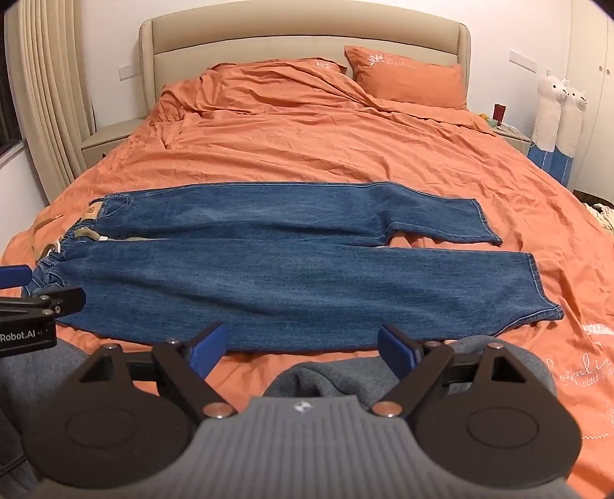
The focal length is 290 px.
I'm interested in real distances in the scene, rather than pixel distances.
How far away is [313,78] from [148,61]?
0.975 meters

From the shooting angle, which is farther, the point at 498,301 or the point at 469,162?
the point at 469,162

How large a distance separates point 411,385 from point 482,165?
35.02 inches

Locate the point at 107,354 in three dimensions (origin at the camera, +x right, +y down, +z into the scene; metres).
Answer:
(-0.063, 0.030, 0.071)

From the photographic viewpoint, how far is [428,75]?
1172 millimetres

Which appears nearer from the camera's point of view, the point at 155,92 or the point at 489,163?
the point at 489,163

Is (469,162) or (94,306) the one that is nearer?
(94,306)

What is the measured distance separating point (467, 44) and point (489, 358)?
6.463 ft

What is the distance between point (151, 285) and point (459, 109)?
1.563 meters

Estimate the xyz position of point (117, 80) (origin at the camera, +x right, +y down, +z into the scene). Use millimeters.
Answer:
(-1204, -1138, 1262)

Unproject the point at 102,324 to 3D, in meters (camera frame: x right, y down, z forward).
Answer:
(-0.288, 0.094, 0.323)

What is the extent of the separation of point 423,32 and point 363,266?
165.2 centimetres

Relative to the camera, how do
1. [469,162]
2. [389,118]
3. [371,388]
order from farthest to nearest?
[389,118] → [469,162] → [371,388]

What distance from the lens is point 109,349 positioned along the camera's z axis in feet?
0.243

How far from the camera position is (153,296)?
36.3 cm

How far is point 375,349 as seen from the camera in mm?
322

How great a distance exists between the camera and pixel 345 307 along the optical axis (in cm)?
35.3

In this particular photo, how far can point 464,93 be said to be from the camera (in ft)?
4.000

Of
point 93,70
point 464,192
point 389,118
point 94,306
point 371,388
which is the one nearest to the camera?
point 371,388

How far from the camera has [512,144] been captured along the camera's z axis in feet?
4.531

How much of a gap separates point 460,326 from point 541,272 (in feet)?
0.860

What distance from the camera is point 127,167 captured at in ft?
2.298

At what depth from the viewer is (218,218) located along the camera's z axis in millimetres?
518
